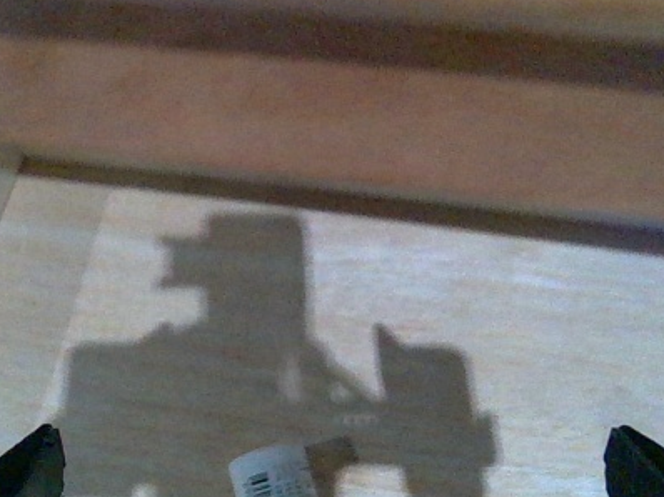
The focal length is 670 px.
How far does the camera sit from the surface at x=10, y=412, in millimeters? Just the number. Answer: 271
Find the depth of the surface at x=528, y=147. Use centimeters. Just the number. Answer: 17.1
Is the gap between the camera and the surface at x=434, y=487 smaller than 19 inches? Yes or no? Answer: Yes.
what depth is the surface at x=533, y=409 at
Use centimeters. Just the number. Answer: 27.4
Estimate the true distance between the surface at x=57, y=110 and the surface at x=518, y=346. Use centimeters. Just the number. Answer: 20.3
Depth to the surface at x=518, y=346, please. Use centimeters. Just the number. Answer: 28.7
